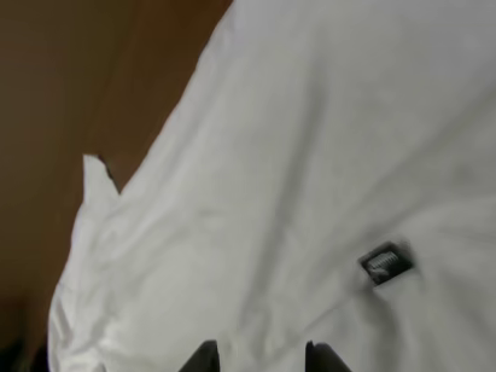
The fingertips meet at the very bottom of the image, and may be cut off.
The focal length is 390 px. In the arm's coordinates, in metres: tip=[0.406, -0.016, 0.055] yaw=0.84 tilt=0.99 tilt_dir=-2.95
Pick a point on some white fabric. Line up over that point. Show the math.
White fabric: at (384, 120)
Where the gripper would land: (425, 327)
Gap right in the image ~ -0.014 m
Gap up in the image ~ 0.080 m
Image right, in the arm's axes = (cos(yaw), sin(yaw)) = (cos(0.84), sin(0.84)) = (0.667, 0.745)
Image up, in the arm's axes = (-sin(yaw), cos(yaw)) = (-0.745, 0.667)
Move = gap right * image right + gap up * image up = -0.014 * (0.667, 0.745) + 0.080 * (-0.745, 0.667) = (-0.069, 0.043) m
Target = tip + move = (0.406, -0.016) + (-0.069, 0.043) = (0.337, 0.027) m
Distance to move = sqrt((-0.069)**2 + 0.043**2) = 0.081 m
Lined up already (within 0.02 m)? 0.081 >= 0.02, so no
